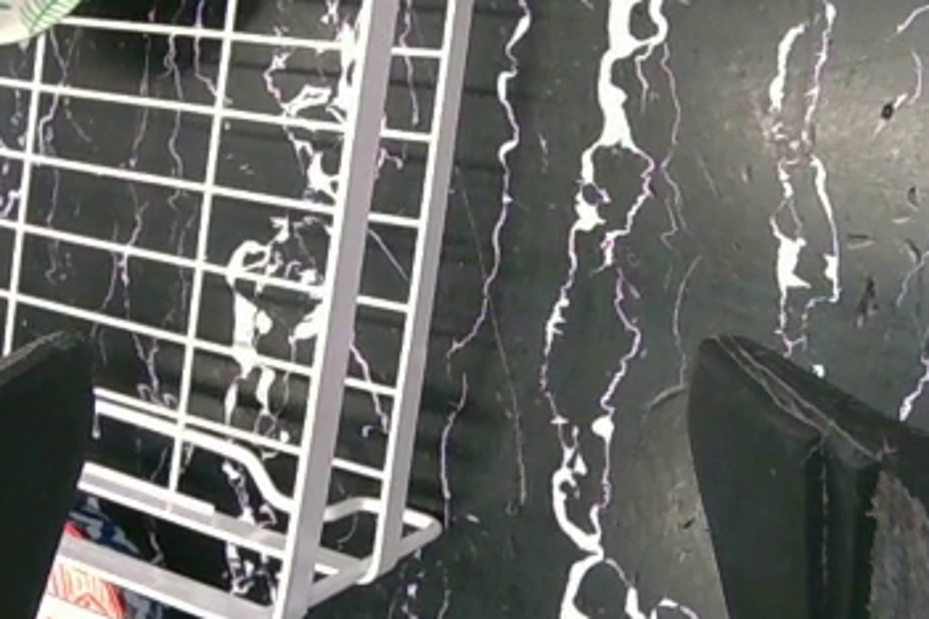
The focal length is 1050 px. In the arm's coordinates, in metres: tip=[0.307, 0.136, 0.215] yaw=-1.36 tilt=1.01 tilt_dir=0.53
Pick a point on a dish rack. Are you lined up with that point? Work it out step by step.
Dish rack: pixel (260, 395)
Where the gripper would land if lowered straight down: (686, 318)
Gap right in the picture ≈ -0.161 m
Gap up in the picture ≈ -0.030 m
Picture right, in the arm's axes = (cos(yaw), sin(yaw)) = (cos(-1.36), sin(-1.36)) = (0.209, -0.978)
Picture up, in the arm's axes = (-sin(yaw), cos(yaw)) = (0.978, 0.209)
Move = gap right * picture right + gap up * picture up = -0.161 * (0.209, -0.978) + (-0.030) * (0.978, 0.209) = (-0.063, 0.151) m
Target = tip + move = (0.307, 0.136) + (-0.063, 0.151) = (0.244, 0.287) m
Distance to move = sqrt((-0.063)^2 + 0.151^2) = 0.164 m
Lined up (within 0.02 m)? 0.164 >= 0.02, so no
